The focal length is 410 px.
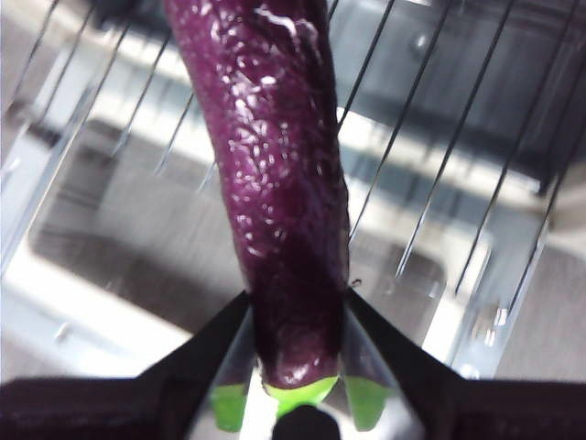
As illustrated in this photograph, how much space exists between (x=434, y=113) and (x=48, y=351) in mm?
247

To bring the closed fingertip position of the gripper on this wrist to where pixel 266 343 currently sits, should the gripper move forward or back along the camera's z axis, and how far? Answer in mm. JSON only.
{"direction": "back", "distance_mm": 20}

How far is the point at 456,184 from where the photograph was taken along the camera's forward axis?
20.5 centimetres

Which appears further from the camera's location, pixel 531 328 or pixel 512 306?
pixel 531 328

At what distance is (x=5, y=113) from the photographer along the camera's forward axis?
299 millimetres

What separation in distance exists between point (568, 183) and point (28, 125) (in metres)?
0.29

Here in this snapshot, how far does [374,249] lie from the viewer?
24.8 cm

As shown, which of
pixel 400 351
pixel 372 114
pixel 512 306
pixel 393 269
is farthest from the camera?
pixel 393 269

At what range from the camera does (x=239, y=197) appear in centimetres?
10.0

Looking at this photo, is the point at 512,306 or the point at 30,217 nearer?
the point at 512,306

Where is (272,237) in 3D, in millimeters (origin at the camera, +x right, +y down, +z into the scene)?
(-7, 5, 101)

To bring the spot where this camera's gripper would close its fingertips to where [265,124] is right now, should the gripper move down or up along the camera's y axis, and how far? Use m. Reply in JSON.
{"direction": "up", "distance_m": 0.047}

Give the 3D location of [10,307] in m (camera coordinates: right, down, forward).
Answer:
(-0.167, 0.051, 0.238)

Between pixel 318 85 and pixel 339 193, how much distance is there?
27 millimetres

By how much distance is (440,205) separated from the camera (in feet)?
0.69

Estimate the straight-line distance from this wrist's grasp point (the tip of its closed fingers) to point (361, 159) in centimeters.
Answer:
10.8

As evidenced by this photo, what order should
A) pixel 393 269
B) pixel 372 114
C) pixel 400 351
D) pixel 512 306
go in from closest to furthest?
pixel 400 351 → pixel 512 306 → pixel 372 114 → pixel 393 269

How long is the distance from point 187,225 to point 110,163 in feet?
0.23

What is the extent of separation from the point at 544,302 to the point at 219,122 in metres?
0.22

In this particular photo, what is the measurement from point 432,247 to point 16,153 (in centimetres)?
24.5

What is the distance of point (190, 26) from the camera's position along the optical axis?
87 millimetres

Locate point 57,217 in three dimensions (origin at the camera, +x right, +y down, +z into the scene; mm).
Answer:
(-167, -1, 285)

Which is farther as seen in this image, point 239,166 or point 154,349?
point 154,349

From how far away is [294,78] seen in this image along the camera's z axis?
89 millimetres

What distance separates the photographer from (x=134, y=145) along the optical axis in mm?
281

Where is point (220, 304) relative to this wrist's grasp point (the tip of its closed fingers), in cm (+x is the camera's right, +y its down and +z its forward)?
(-5.0, 2.8, 12.6)

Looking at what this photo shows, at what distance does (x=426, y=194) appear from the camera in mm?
212
